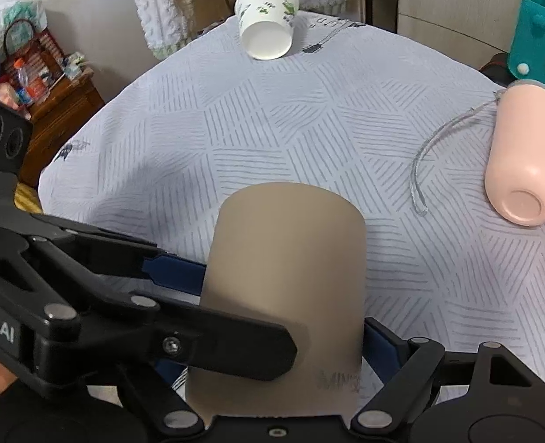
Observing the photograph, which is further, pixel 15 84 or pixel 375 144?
pixel 15 84

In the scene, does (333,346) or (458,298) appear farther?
(458,298)

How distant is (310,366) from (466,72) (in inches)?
13.09

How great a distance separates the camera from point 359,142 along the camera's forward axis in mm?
241

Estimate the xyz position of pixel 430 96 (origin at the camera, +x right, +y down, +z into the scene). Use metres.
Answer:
(0.143, -0.117, 0.260)

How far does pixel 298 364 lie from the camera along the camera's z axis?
0.313ft

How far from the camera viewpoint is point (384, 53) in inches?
11.93

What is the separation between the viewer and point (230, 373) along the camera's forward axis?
0.087 meters

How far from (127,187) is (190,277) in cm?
12.4

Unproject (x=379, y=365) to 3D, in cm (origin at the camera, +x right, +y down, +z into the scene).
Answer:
(3.7, 4.9, 10.2)

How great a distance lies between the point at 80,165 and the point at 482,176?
355mm

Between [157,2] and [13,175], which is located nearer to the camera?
[13,175]

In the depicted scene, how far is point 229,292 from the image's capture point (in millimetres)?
111

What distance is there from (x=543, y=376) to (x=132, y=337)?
218 millimetres

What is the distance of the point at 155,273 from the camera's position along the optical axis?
0.566ft

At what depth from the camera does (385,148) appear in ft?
0.770

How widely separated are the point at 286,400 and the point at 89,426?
0.206 feet

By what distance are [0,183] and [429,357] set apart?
0.198 meters

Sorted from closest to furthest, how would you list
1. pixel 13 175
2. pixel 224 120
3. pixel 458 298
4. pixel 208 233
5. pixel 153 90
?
pixel 13 175 < pixel 458 298 < pixel 208 233 < pixel 224 120 < pixel 153 90

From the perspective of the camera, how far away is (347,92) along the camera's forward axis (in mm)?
275

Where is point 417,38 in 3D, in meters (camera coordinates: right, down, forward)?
(0.396, -0.518, 0.746)

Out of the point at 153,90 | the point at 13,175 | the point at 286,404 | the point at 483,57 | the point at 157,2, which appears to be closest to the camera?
the point at 286,404

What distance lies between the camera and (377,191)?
0.707 ft
